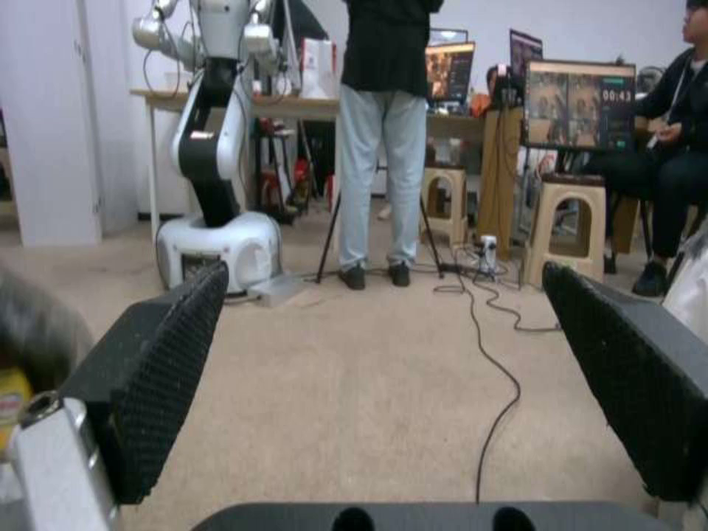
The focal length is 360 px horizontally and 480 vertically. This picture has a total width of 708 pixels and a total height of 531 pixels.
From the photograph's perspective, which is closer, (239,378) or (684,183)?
(239,378)

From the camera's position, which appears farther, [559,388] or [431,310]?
[431,310]

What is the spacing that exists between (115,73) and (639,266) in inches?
131.49

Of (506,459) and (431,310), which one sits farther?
(431,310)

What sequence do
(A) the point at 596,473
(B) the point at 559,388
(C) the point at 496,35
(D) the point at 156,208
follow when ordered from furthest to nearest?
(C) the point at 496,35 → (D) the point at 156,208 → (B) the point at 559,388 → (A) the point at 596,473

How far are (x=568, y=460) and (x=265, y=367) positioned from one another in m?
0.80

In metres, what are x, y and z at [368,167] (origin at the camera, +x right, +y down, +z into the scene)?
(0.057, -0.333, 1.663)

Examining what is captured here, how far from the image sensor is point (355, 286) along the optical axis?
169.1 centimetres

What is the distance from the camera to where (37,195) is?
1872 millimetres

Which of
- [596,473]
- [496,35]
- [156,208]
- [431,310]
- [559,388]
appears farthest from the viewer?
[496,35]

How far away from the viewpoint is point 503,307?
158.3 cm

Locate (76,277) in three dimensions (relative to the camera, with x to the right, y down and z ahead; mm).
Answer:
(-1237, 48, 1580)

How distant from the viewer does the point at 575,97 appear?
1.77m

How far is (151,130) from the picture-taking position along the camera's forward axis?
6.561 feet

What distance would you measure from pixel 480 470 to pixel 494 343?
0.58m

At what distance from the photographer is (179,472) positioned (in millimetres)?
709

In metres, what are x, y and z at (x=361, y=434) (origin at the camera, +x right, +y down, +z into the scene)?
(0.012, 0.304, 0.855)

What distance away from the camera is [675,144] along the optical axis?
1834mm

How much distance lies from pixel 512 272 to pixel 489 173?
569 mm

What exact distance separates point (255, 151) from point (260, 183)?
18.4cm

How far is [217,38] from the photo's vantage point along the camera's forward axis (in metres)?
1.55

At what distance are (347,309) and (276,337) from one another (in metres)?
0.35

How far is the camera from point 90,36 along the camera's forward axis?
192.3 cm
